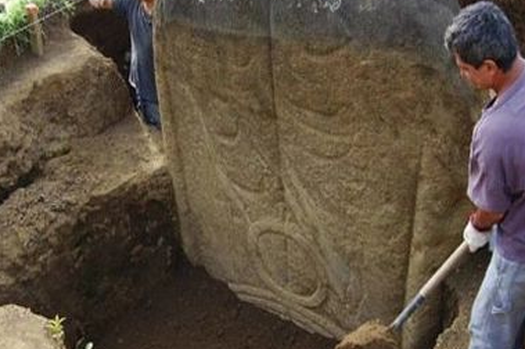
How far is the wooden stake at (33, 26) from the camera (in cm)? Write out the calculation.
Edges: (31, 2), (39, 56)
Real span ≈ 35.9 cm
Span in the image = √((39 − 31)² + (56 − 2)²) = 55 px
Focal length ≈ 870 px
Depth = focal length × real span / span in the image = 870 × 35.9 / 55 = 567.9 cm
